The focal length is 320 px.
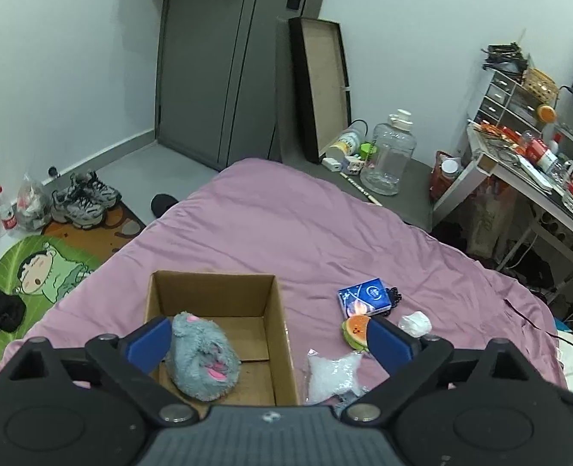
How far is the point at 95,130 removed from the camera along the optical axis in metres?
1.272

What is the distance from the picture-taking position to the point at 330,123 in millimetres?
995

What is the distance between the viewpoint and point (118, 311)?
1.320 feet

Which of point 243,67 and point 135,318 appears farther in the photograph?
point 243,67

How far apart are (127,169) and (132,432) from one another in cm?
163.2

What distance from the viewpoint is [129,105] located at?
4.570 feet

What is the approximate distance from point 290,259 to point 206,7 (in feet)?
4.110

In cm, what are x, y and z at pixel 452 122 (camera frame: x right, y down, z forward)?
(59.2, -39.2, 97.7)

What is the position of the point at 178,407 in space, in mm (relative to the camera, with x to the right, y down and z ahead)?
(-23, 38, 59)

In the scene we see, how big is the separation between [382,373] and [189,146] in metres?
1.520

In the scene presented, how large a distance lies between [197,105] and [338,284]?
1276 mm

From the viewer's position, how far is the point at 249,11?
107.7cm

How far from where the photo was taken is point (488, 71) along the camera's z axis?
0.737 metres

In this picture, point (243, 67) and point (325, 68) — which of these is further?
point (243, 67)

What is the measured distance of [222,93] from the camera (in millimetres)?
1352

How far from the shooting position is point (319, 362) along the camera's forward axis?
1.318 feet

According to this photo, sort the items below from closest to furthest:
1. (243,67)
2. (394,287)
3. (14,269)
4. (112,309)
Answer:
1. (112,309)
2. (394,287)
3. (14,269)
4. (243,67)
